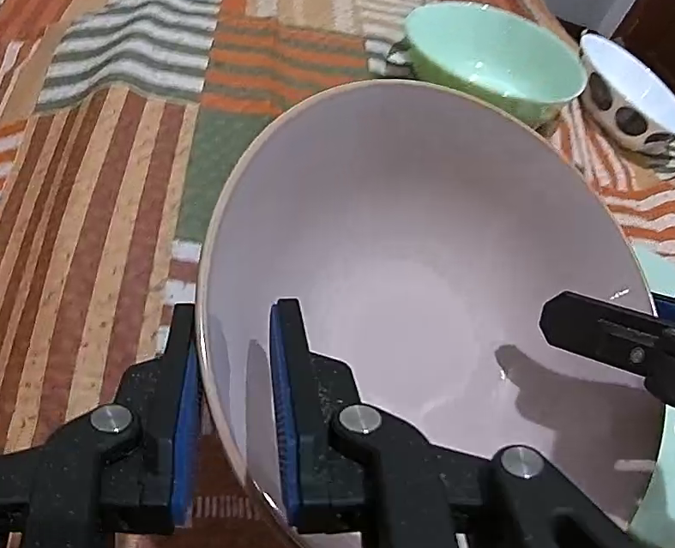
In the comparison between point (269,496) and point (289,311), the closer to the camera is point (269,496).
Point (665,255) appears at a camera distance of 34 centimeters.
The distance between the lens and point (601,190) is 38 centimeters.
